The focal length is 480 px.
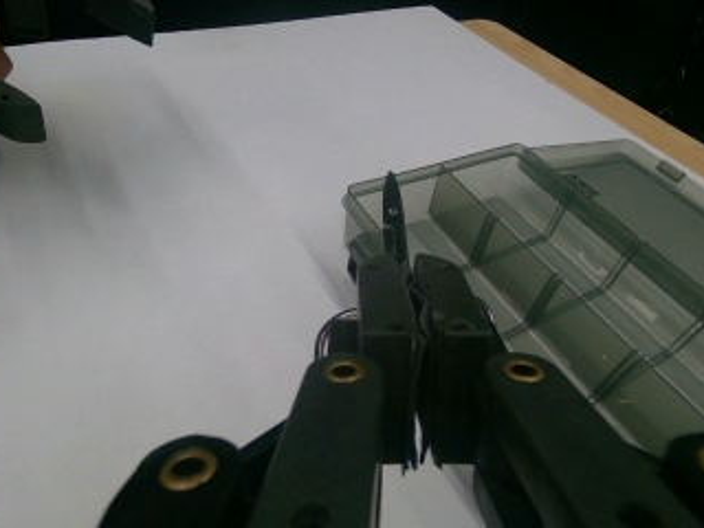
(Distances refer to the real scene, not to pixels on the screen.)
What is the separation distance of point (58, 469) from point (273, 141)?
0.796 ft

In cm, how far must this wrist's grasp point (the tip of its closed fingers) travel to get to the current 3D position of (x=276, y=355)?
13.4

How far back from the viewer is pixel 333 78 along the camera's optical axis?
1.407 feet

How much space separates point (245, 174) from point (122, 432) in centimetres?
18.0

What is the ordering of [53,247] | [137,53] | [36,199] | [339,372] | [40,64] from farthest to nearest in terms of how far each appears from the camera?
[137,53] → [40,64] → [36,199] → [53,247] → [339,372]

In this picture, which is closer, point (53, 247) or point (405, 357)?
point (405, 357)

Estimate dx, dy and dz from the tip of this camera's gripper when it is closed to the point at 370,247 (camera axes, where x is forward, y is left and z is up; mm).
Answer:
(126, 2, 15)

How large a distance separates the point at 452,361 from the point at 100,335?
0.20 metres

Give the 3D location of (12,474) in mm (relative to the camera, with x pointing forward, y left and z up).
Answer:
(184, 129, -80)

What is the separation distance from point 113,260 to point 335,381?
229 millimetres

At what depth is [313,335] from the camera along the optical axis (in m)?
0.24

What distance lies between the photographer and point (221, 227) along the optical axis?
28.6cm

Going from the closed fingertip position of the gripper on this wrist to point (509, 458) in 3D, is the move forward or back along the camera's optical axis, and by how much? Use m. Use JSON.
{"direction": "back", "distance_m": 0.048}

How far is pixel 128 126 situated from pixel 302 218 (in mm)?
154

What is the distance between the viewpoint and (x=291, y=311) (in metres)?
0.25

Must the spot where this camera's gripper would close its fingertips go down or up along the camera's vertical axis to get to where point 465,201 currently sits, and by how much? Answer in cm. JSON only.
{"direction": "up", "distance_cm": 4.2}

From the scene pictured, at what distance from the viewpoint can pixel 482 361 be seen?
77mm

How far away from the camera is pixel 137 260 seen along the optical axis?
0.26 metres

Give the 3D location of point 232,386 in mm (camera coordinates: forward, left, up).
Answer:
(218, 54, -55)

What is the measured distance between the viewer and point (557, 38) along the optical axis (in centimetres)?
154.5

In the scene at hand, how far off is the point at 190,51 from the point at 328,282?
0.961 ft

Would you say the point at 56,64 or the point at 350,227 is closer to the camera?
the point at 350,227

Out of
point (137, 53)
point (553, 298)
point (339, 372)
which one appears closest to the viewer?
point (339, 372)

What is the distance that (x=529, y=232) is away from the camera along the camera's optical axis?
30.7 centimetres

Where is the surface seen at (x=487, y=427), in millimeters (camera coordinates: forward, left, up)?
(71, -20, -24)

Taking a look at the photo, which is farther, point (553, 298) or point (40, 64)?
point (40, 64)

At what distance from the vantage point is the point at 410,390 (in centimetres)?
7.9
